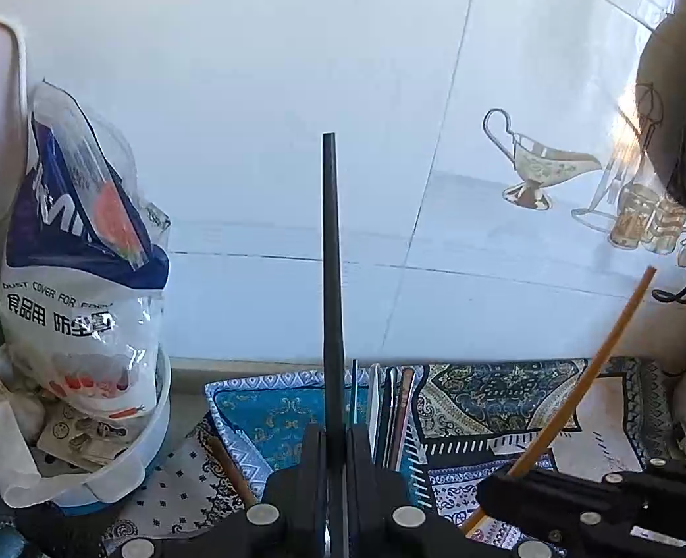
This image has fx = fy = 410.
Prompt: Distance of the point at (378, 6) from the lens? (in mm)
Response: about 237 mm

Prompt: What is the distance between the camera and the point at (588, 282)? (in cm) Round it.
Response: about 40 cm

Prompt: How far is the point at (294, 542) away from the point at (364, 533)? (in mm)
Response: about 14 mm

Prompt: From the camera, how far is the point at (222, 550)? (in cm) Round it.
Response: about 6 cm

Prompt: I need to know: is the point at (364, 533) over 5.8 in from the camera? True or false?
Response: false

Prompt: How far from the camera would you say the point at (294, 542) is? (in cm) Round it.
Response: about 7 cm

